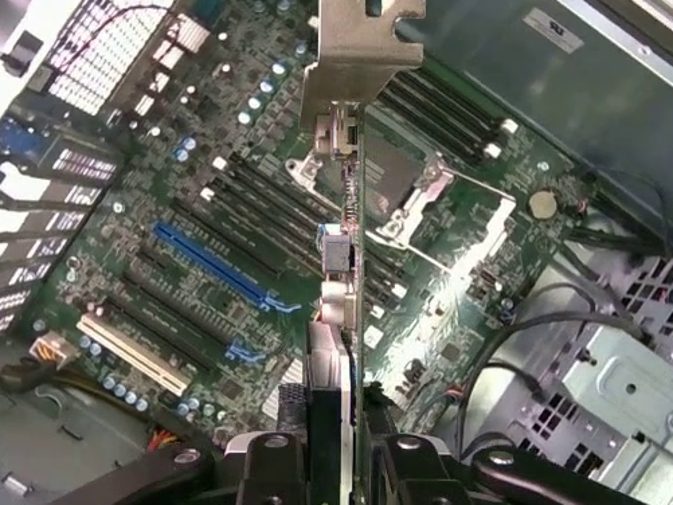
1. Depth to the motherboard near [203, 235], please. (in m)
0.364 meters
2. Nearer to camera: the surface at [10, 49], or the surface at [449, 407]?
The surface at [10, 49]
3. Work out how far the surface at [285, 486] is from the camera's viewpoint. (in m)
0.088 meters
4. Would you say the surface at [290, 51] is behind the surface at [89, 137], depth-wise, from the camera's view?
Yes
5. How far away from the viewer does the surface at [468, 380] sit in m?
0.379 meters
6. How far does the camera sit from the surface at [566, 457] in m?
0.349 meters
7. I need the actual distance from the surface at [285, 486] to the surface at [566, 457], not the on-screen one. (in m)
0.318 meters
8. How much is the distance from the surface at [10, 49] to the motherboard near [203, 235] in m?
0.177 meters
